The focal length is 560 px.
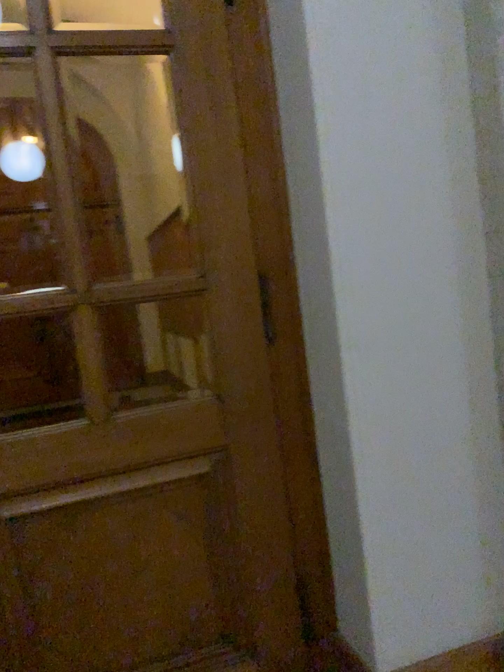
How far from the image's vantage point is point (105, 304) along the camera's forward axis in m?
1.61

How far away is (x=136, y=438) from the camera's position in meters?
1.64

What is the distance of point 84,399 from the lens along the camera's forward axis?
159 cm

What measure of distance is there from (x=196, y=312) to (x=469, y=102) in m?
0.99

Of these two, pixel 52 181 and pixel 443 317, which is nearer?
pixel 52 181

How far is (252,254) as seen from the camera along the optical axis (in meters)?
1.74

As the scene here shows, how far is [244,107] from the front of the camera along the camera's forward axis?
1.71 m

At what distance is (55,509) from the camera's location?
5.18 ft

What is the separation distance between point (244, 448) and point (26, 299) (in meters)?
0.78

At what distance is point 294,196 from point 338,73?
35 cm

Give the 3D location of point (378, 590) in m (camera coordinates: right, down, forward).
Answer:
(0.37, 0.76, 1.62)

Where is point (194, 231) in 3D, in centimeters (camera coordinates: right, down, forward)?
(-17, -29, 167)

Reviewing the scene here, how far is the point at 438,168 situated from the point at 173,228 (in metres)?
0.79

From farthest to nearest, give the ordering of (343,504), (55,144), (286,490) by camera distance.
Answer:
(286,490) > (343,504) > (55,144)

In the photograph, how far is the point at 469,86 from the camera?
1.60m

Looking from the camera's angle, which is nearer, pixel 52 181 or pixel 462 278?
pixel 52 181

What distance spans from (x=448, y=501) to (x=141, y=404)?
38.1 inches

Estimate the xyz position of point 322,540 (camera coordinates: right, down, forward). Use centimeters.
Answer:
(23, 67, 179)

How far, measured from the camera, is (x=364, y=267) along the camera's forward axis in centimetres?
157

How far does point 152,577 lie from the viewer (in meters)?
1.68

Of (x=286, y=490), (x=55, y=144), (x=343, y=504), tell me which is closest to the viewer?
(x=55, y=144)

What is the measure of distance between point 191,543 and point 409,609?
676mm
